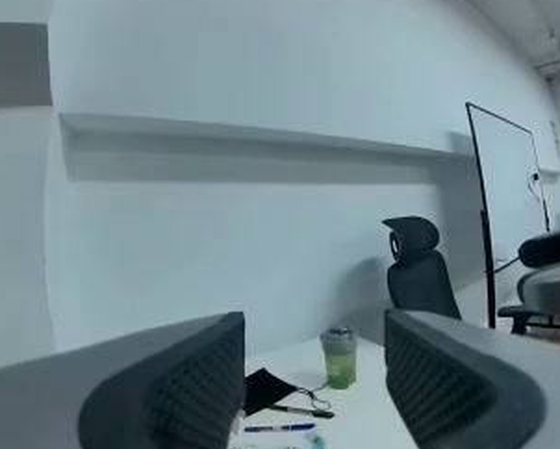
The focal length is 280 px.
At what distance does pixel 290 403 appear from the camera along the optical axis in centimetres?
61.2

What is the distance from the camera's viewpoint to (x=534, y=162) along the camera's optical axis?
1602 mm

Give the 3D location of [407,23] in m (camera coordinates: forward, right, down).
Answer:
(1.239, 0.713, -1.144)

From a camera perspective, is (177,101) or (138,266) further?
(138,266)

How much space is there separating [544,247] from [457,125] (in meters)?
1.564

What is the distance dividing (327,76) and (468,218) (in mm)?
1321

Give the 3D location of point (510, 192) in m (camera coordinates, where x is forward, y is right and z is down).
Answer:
(1.303, 1.334, -0.146)

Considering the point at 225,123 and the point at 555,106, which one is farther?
the point at 555,106

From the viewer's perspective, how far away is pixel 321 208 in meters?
1.100

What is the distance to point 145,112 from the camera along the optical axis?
691mm

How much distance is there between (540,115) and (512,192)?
2.289m

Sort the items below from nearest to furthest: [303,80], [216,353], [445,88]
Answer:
[216,353] → [303,80] → [445,88]

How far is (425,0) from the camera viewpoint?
1.380 m

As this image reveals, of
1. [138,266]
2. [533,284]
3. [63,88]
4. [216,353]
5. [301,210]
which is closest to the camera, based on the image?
[216,353]

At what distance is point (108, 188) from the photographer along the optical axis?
78.6 centimetres

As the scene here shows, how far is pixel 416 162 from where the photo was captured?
1373 millimetres

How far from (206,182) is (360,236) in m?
0.671

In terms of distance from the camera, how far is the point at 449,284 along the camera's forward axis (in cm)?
107.8

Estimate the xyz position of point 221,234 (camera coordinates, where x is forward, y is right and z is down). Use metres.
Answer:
(0.929, -0.192, 0.035)

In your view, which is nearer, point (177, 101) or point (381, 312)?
point (177, 101)

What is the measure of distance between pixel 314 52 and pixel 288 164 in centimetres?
45.0

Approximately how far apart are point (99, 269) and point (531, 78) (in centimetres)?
441.5

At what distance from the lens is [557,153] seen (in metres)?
2.575
